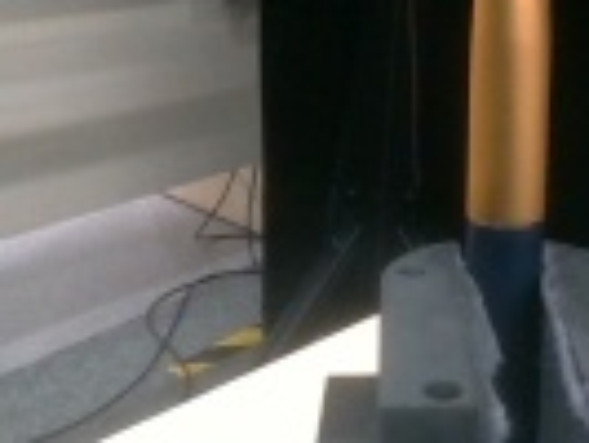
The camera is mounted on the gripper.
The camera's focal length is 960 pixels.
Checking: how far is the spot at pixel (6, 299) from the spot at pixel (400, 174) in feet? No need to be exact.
3 ft.
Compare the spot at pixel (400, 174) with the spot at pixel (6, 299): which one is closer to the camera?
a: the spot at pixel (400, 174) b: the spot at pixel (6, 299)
a
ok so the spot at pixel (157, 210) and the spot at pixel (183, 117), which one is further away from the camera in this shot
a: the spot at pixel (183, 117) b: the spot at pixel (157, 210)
b
